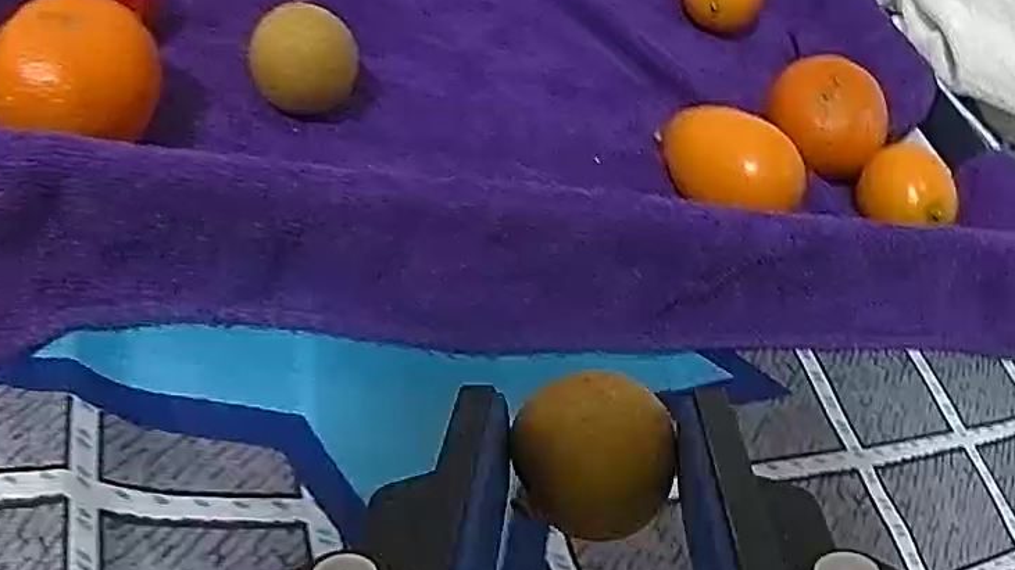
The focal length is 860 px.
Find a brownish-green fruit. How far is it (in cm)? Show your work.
Location: (592, 437)
Endpoints: (592, 370), (592, 540)
Span in pixels = 540 - 370 = 170 px
Actual span ≈ 2.4 cm
Distance from the camera = focal length × actual span / span in pixels = 860 × 2.4 / 170 = 12.1 cm
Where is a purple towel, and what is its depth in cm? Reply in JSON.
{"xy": [492, 200], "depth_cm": 15.6}
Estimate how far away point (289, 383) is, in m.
0.15
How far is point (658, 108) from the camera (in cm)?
26.7
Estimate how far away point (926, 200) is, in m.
0.24
